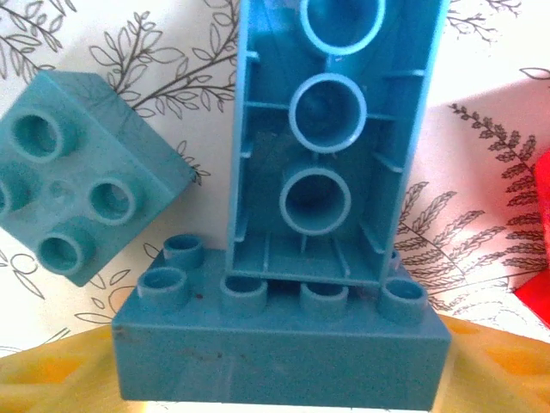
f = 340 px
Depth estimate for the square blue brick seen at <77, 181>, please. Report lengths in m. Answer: 0.063 m.
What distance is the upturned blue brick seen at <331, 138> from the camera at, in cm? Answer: 6.6 cm.
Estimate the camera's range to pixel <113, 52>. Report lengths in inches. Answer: 2.9 in.
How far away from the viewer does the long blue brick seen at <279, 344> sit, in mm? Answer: 63 mm.
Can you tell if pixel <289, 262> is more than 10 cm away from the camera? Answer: No.
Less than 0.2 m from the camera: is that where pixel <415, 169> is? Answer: Yes.
